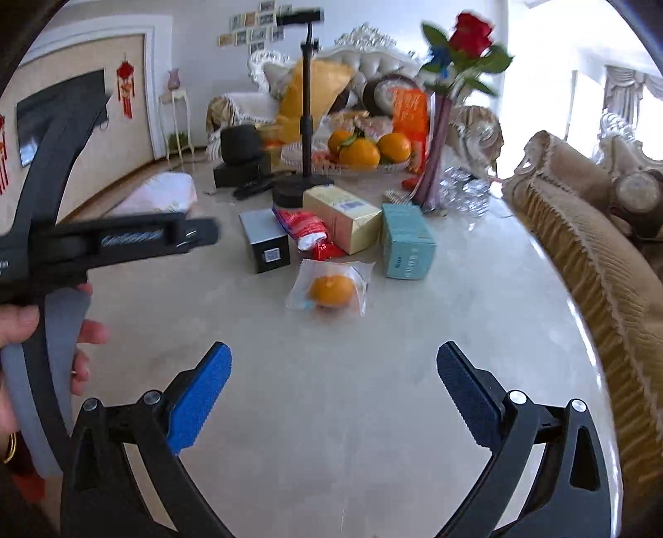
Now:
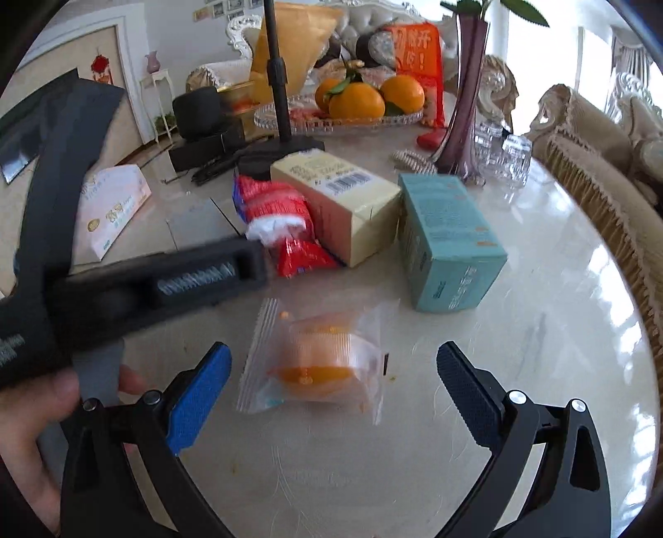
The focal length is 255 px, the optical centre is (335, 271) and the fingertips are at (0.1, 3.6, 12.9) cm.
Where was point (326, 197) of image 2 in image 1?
[339, 211]
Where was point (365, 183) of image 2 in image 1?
[361, 206]
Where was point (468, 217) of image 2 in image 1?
[417, 225]
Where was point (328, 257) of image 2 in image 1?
[337, 250]
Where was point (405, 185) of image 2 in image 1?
[383, 208]
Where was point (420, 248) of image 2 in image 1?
[388, 241]
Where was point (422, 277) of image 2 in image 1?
[389, 254]
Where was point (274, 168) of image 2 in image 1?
[306, 194]
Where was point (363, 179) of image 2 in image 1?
[360, 204]
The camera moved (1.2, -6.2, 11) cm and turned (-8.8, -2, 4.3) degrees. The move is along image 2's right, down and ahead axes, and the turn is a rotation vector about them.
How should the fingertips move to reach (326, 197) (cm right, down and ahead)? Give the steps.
Match in image 1: (339, 211)
Lens distortion: small
Corrected for the turn = (339, 211) rotated by (8.8, 2, -4.3) degrees = (342, 167)
Parallax in y = 167 − 197 = -30 px
Pixels from centre = 167 − 271 = -104 px
Depth = (focal length × move down − pixels from centre × move ahead) / parallax = (255 × (-6.2) − (-104) × 11) / (-30) = (-1581 − (-1144)) / (-30) = -437 / (-30) = 14.6 cm
Right of the camera = (x − centre x) × depth / focal length = (326 − 335) × 14.6 / 255 = -0.5 cm
Down from the camera = (y − centre y) × depth / focal length = (197 − 271) × 14.6 / 255 = -4.2 cm
From the fingertips = (right, down, depth) − fingertips = (-0.5, -4.2, 14.6) − (0.1, 3.6, 12.9) = (-0.6, -7.8, 1.7) cm
Between the fingers? no
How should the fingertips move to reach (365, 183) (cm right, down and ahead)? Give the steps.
Match in image 1: (361, 206)
Lens distortion: small
Corrected for the turn = (361, 206) rotated by (8.8, 2, -4.3) degrees = (365, 160)
Parallax in y = 160 − 183 = -23 px
Pixels from centre = 160 − 271 = -111 px
Depth = (focal length × move down − pixels from centre × move ahead) / parallax = (255 × (-6.2) − (-111) × 11) / (-23) = (-1581 − (-1221)) / (-23) = -360 / (-23) = 15.7 cm
Right of the camera ≈ 1.9 cm
Down from the camera ≈ -5.7 cm
From the fingertips = (right, down, depth) − fingertips = (1.9, -5.7, 15.7) − (0.1, 3.6, 12.9) = (1.8, -9.3, 2.8) cm
Between the fingers? no
